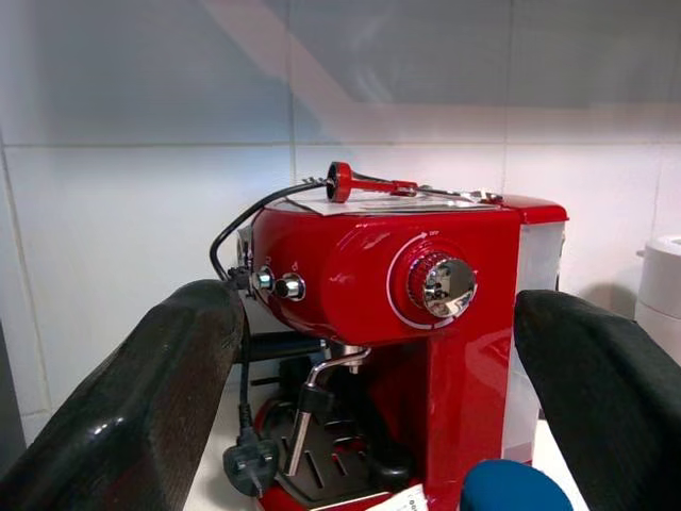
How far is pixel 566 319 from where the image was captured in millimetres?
80

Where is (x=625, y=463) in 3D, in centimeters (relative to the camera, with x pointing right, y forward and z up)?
(4.2, 6.4, -3.1)

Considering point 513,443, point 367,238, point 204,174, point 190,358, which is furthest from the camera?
point 204,174

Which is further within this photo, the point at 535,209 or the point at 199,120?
the point at 199,120

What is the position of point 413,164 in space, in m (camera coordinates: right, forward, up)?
(0.083, 0.518, 0.110)

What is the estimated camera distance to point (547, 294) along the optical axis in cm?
9.3

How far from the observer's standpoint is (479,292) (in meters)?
0.313

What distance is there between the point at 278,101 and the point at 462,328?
0.296m

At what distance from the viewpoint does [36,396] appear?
42.9cm

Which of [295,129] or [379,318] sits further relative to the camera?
[295,129]

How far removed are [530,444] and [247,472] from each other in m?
0.234

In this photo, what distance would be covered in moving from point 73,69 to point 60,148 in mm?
72

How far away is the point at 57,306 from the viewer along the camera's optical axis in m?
0.421

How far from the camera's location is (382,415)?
41.2 cm

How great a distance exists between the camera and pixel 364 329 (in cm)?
28.3

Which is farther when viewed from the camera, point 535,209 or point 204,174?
point 204,174

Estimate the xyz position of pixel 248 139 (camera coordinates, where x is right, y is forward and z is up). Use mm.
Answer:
(-99, 448, 121)

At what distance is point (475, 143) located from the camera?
1.767ft

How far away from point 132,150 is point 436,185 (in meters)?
0.340

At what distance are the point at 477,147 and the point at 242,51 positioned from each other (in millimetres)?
298

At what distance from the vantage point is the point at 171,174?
43.1cm

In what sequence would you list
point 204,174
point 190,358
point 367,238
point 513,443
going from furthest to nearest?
point 204,174 > point 513,443 > point 367,238 > point 190,358

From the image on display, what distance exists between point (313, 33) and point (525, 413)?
1.359ft
